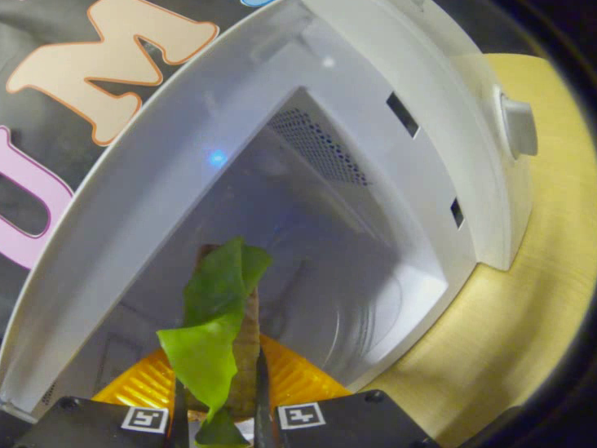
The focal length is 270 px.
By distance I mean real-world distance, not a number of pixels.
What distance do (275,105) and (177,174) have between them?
4.0 cm

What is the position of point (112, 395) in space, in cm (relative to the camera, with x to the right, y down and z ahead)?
(-6.0, 7.4, 5.7)

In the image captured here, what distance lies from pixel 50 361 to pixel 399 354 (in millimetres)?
228

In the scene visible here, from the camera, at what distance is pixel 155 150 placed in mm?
62

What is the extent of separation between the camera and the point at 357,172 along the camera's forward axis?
128 millimetres

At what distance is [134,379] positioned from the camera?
0.071 metres

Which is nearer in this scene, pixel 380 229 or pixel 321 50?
pixel 321 50

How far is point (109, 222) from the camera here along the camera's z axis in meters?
0.061

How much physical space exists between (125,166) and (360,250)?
0.215 metres

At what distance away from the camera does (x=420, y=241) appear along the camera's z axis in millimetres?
150

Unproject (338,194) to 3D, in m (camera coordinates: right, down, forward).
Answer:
(0.029, -0.022, 0.179)

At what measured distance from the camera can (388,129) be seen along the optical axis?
0.332ft

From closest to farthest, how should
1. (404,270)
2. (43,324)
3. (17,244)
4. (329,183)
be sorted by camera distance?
(43,324), (329,183), (404,270), (17,244)

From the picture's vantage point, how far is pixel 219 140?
0.233ft

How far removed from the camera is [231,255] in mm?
105

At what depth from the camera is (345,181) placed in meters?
0.149

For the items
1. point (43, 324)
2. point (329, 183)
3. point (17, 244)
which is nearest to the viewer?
point (43, 324)

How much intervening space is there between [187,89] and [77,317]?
95 mm

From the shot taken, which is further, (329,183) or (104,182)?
(329,183)

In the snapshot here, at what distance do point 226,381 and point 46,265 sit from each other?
82 mm

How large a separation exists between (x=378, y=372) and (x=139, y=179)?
0.735 feet

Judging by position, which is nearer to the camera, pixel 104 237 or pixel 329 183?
pixel 104 237

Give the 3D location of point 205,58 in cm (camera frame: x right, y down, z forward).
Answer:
(-2.3, -5.6, 5.9)
